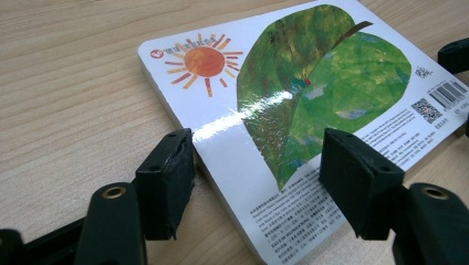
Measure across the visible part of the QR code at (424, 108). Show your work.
Real size: about 1.4 cm
Edge pixels: (417, 102), (435, 118)
Apparent size = sqrt((435 - 417)^2 + (118 - 102)^2) = 24 px
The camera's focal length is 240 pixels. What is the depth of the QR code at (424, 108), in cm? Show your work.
Distance = focal length * real size / apparent size = 240 * 1.4 / 24 = 14.0 cm
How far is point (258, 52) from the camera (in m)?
0.144
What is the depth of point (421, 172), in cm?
13.6
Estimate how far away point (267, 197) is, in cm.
9.2
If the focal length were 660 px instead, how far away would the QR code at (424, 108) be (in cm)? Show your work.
Distance = focal length * real size / apparent size = 660 * 1.4 / 24 = 38.5 cm
